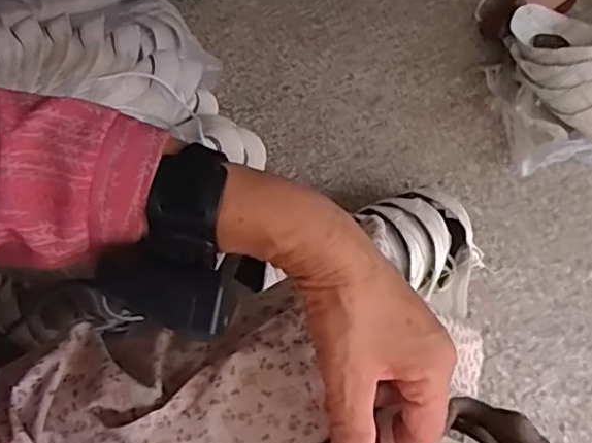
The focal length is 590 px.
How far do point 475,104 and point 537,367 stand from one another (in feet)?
1.542

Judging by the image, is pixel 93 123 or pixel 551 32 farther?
pixel 551 32

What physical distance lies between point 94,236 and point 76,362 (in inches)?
5.40

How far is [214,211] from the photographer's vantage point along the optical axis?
0.285m

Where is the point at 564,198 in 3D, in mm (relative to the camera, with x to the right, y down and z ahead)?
(434, -43, 995)

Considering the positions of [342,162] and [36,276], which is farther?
[342,162]

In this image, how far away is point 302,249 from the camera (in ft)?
0.935

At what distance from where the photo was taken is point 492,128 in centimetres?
107.1

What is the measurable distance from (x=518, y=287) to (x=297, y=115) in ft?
1.464

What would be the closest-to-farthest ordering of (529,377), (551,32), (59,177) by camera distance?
1. (59,177)
2. (529,377)
3. (551,32)

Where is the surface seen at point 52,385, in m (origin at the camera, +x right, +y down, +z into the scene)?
(-0.154, 0.101, 0.371)

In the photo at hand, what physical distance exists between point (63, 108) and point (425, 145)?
32.86 inches

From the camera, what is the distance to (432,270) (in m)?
0.825

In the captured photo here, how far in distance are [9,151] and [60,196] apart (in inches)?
1.27

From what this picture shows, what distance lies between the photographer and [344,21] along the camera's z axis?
1.147 metres

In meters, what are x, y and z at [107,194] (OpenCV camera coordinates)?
(-0.093, -0.014, 0.282)

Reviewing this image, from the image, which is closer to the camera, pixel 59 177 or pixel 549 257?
pixel 59 177

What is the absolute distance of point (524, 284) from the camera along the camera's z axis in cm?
92.4

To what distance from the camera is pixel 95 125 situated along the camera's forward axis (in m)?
0.282

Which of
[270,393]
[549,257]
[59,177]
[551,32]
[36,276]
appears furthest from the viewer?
[551,32]

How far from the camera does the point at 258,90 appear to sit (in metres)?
1.051

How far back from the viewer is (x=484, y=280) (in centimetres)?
92.8

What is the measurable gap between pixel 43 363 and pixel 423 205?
596 mm
